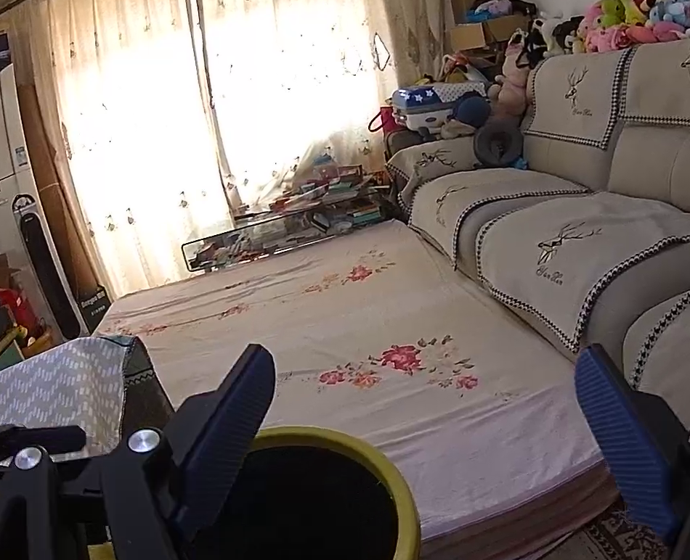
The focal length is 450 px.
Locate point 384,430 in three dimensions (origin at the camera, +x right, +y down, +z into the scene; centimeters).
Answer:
(8.4, 35.7, 101.5)

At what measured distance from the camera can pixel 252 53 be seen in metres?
2.473

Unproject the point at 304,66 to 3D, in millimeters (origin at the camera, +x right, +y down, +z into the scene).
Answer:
(-290, -1312, 2558)

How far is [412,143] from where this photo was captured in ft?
7.390

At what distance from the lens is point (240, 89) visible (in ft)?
8.360

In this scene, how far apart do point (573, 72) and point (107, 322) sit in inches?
102.04

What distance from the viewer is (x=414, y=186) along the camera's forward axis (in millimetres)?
2083

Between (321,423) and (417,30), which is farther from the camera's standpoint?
(417,30)

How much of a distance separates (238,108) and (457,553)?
258.9 centimetres

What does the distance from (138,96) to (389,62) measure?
1.649 meters

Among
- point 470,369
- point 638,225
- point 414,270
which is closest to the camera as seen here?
point 638,225

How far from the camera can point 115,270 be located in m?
2.769

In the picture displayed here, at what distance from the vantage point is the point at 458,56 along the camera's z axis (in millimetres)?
2418

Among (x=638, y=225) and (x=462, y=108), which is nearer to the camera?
(x=638, y=225)

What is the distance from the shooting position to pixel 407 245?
6.970 ft

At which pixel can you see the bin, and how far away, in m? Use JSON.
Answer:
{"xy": [407, 529], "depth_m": 0.259}

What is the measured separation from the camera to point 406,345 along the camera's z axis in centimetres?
133.4

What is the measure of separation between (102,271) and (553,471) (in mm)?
2879
